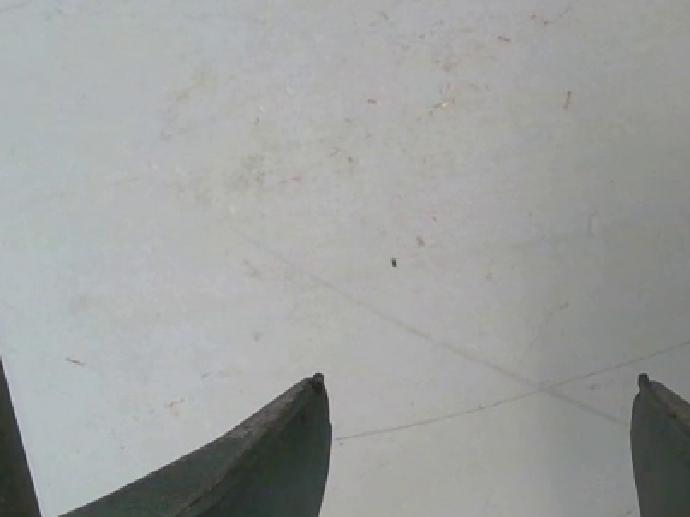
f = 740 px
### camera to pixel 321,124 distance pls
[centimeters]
31.1 cm

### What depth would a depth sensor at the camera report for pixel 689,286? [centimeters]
31.3 cm

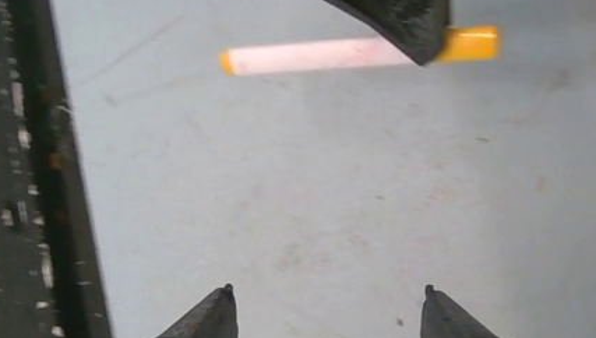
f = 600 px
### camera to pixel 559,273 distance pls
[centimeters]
30.0 cm

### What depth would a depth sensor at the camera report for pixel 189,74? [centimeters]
34.7 cm

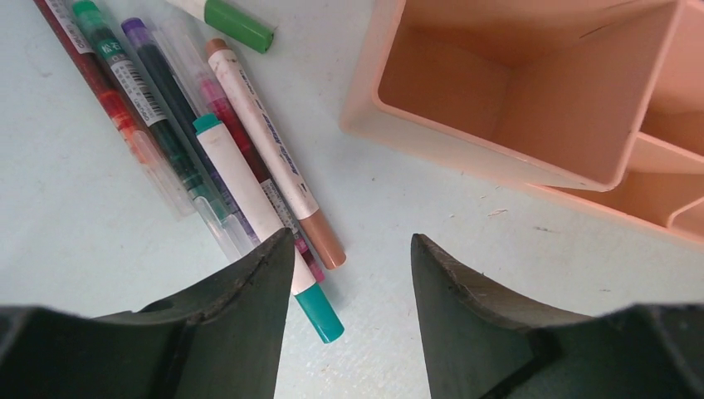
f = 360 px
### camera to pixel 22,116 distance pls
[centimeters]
16.2 cm

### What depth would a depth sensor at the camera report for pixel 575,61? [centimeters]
14.2 cm

